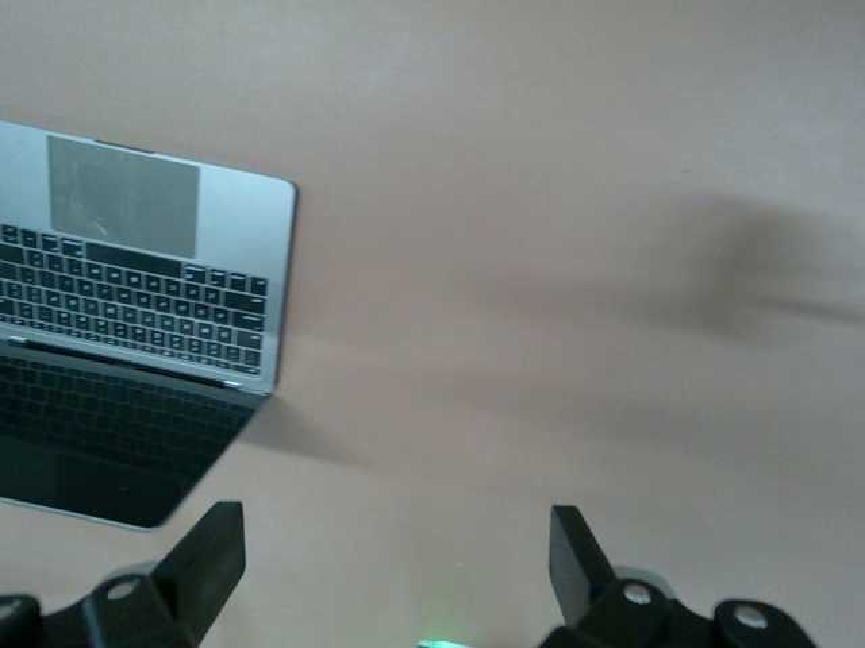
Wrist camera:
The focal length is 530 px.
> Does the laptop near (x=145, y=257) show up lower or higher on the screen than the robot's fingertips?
In the 2D image, the laptop near (x=145, y=257) appears higher than the robot's fingertips.
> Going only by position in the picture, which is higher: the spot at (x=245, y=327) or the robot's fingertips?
In the picture, the spot at (x=245, y=327) appears higher than the robot's fingertips.
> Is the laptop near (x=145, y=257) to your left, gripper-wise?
Yep
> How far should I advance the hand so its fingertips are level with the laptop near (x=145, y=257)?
33.5 cm ahead.
